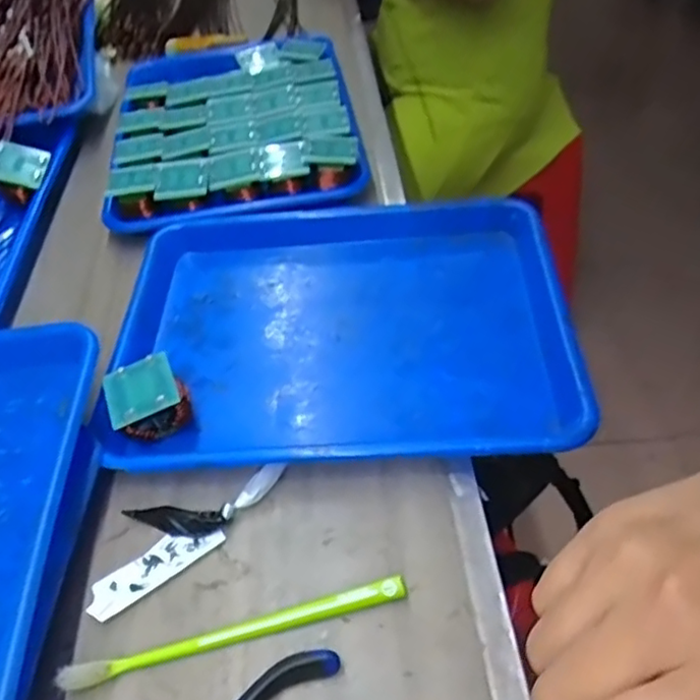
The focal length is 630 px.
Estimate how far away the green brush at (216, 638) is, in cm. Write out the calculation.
Edges: (54, 682), (406, 586)
True size across the view ~ 20.0 cm
Size in the image = sqrt((406 - 54)**2 + (682 - 586)**2) = 365 px
Depth = focal length * true size / size in the image = 630 * 20.0 / 365 = 34.5 cm
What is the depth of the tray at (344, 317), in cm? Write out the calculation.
Edges: (93, 416), (596, 394)
True size across the view ~ 38.0 cm
Size in the image = sqrt((596 - 93)**2 + (416 - 394)**2) = 503 px
Depth = focal length * true size / size in the image = 630 * 38.0 / 503 = 47.6 cm
